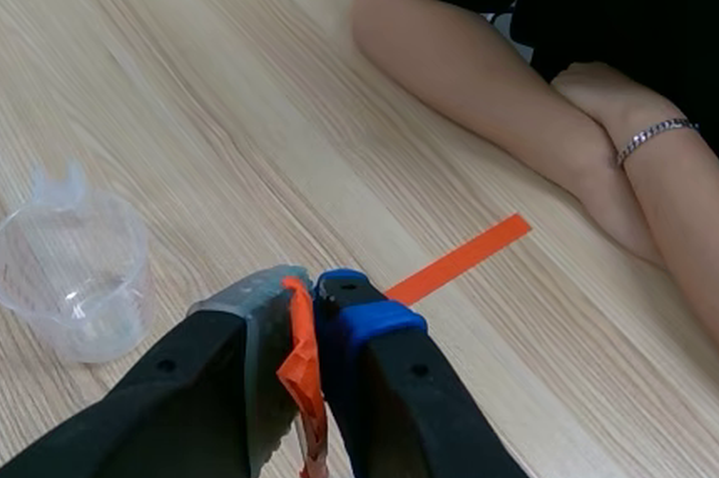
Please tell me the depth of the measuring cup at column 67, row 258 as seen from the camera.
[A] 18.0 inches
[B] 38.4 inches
[A] 18.0 inches
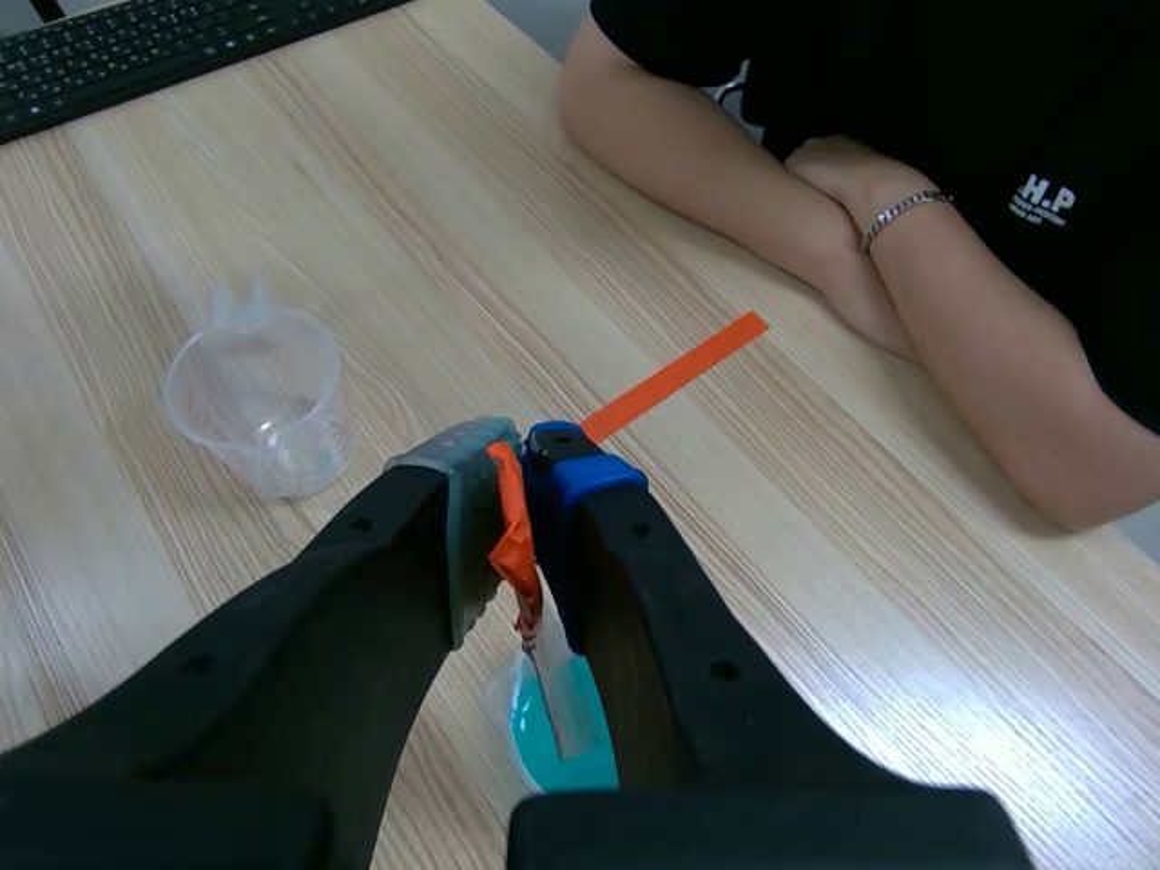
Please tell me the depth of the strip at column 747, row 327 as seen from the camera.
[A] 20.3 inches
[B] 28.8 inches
[A] 20.3 inches
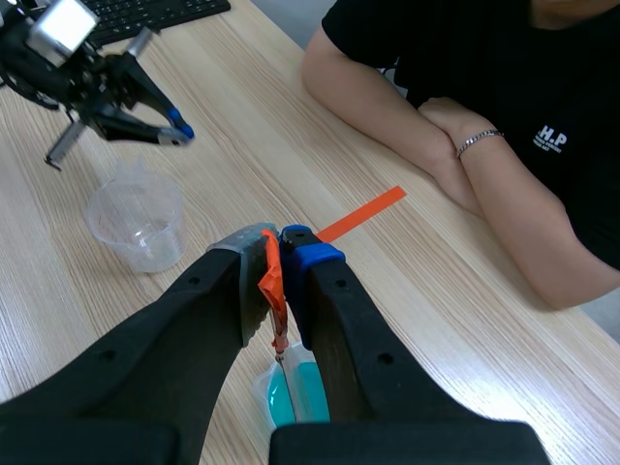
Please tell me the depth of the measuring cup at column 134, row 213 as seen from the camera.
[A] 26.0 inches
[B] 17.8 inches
[B] 17.8 inches
